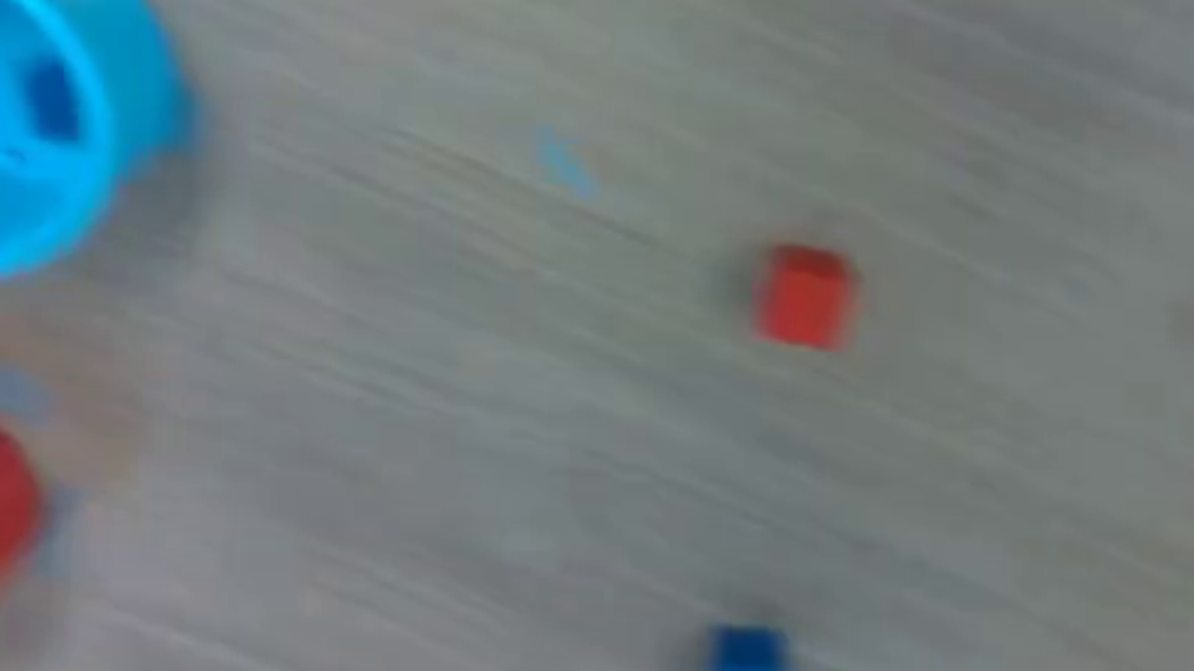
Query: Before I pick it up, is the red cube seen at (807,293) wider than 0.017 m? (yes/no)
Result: Yes.
